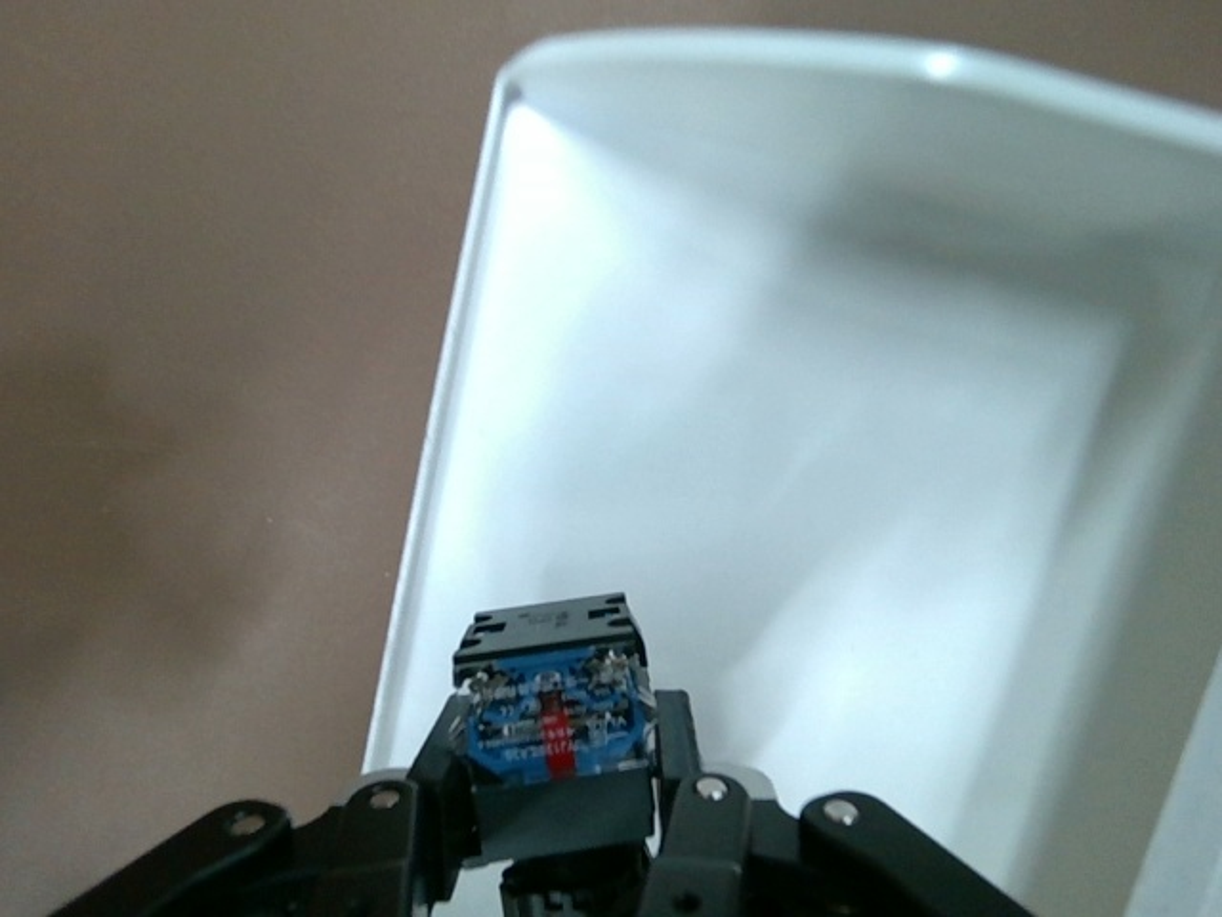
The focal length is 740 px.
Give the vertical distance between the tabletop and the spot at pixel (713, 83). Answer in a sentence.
The spot at pixel (713, 83) is 15.0 centimetres above the tabletop.
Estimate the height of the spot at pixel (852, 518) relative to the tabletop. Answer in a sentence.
The spot at pixel (852, 518) is 5.3 centimetres above the tabletop.
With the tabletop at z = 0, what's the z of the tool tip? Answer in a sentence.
To bring its tips level with the tabletop, the hand must descend 17.2 centimetres.
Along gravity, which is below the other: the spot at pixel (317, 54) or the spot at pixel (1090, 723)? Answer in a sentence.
Of the spot at pixel (317, 54) and the spot at pixel (1090, 723), the spot at pixel (317, 54) is lower.
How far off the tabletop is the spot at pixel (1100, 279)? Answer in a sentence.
Measured up from the tabletop, the spot at pixel (1100, 279) is at 7.6 centimetres.
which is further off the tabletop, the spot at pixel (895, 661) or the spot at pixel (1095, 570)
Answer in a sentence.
Of the spot at pixel (895, 661) and the spot at pixel (1095, 570), the spot at pixel (1095, 570) is higher.
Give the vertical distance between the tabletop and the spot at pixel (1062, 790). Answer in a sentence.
Relative to the tabletop, the height of the spot at pixel (1062, 790) is 9.1 centimetres.
